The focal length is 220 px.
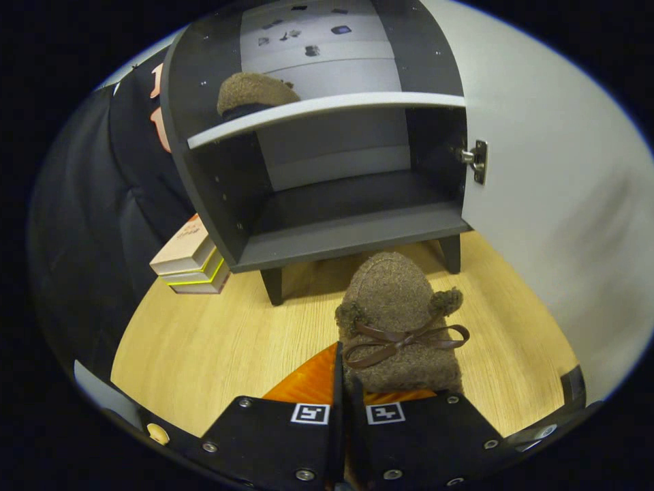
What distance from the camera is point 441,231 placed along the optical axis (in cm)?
26.8

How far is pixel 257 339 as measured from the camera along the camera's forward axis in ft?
1.025

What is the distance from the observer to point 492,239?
20.8 centimetres

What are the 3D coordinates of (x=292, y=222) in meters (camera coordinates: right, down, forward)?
(-0.057, -0.043, 0.361)

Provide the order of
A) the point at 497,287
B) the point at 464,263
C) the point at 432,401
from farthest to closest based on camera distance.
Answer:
the point at 464,263 > the point at 497,287 > the point at 432,401

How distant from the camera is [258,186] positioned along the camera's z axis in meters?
0.410

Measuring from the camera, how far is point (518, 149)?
0.408ft

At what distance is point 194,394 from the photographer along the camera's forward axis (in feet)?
0.729

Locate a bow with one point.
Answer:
[400,339]

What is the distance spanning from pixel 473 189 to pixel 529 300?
233 mm

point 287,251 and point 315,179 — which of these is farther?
point 315,179

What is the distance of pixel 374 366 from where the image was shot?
0.306 feet

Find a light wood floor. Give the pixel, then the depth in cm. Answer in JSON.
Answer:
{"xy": [210, 348], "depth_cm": 30.6}

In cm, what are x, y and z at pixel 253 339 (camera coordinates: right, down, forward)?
(-12.1, 16.9, 31.5)

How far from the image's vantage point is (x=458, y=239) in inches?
12.00

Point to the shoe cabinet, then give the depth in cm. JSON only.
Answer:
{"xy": [313, 171], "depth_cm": 48.9}

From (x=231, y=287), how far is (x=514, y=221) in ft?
1.609

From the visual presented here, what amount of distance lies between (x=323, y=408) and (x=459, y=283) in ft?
1.136

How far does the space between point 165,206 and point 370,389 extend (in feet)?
2.994

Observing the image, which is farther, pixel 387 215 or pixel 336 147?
pixel 336 147
